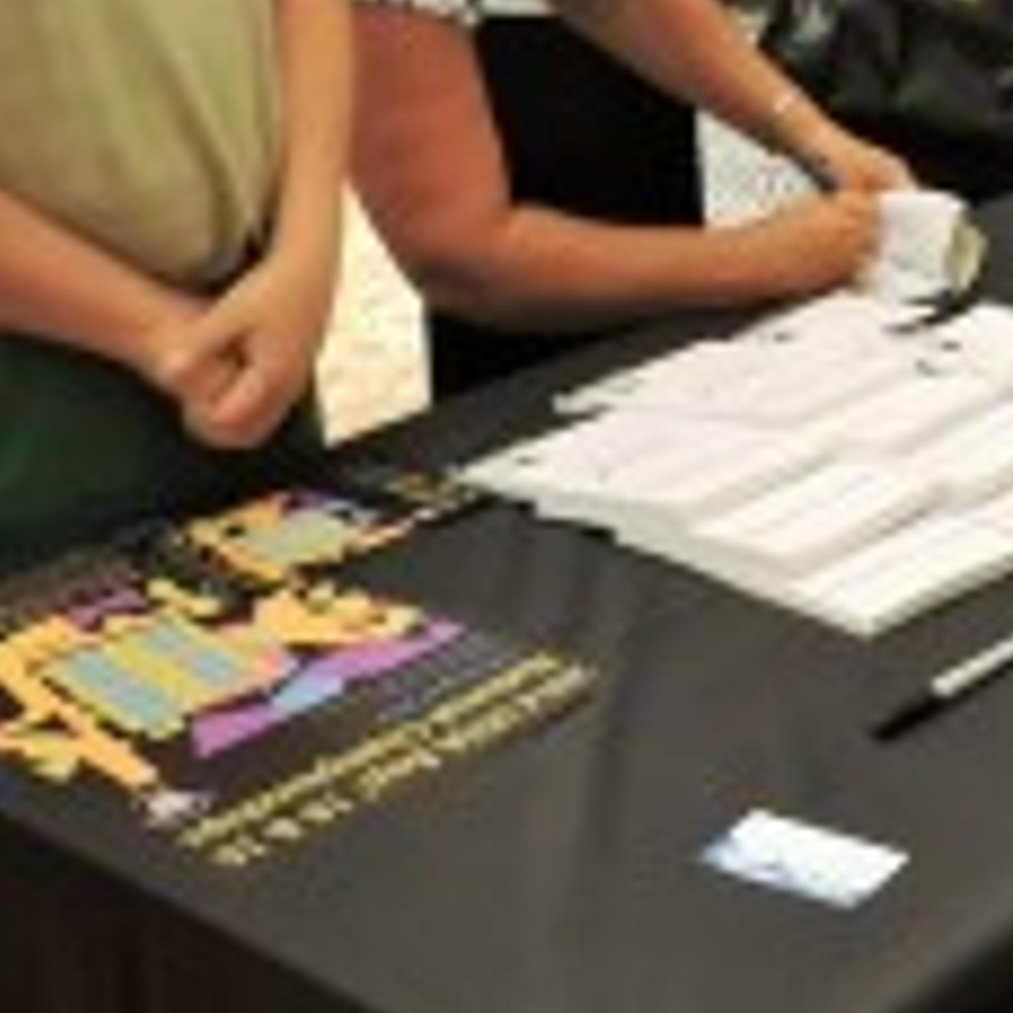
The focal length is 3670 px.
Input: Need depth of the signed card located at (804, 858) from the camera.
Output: 2.0 metres.
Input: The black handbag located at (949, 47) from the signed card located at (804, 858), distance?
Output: 1.3 metres.
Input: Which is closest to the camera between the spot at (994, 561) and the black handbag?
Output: The spot at (994, 561).
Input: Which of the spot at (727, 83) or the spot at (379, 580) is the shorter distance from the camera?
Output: The spot at (379, 580).
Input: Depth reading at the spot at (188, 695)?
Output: 2.2 metres.
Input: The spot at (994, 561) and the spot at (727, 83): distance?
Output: 0.7 metres.
